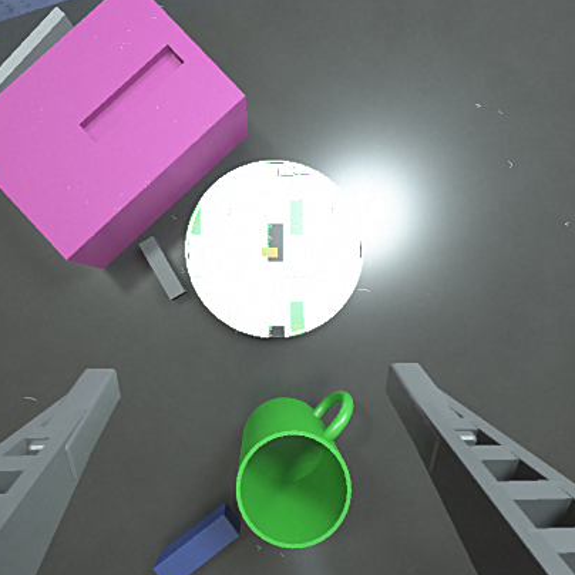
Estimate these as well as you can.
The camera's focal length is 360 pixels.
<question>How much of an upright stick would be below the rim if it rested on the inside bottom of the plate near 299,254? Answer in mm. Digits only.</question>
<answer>11</answer>
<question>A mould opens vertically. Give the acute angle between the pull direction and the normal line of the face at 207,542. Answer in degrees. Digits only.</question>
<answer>0</answer>
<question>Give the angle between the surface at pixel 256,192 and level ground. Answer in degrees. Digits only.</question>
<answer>1</answer>
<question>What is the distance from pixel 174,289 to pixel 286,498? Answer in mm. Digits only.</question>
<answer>224</answer>
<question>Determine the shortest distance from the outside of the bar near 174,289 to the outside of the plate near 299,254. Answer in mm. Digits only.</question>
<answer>10</answer>
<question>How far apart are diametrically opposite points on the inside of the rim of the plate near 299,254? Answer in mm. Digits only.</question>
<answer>176</answer>
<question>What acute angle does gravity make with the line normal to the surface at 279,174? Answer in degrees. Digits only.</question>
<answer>30</answer>
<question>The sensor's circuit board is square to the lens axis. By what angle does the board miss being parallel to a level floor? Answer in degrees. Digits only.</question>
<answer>5</answer>
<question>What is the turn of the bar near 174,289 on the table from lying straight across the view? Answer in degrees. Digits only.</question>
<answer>60</answer>
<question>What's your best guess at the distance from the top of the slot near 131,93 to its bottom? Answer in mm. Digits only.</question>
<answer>8</answer>
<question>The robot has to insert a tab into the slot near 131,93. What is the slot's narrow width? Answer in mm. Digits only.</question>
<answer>22</answer>
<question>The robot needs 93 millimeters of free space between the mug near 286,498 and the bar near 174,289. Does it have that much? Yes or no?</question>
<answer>yes</answer>
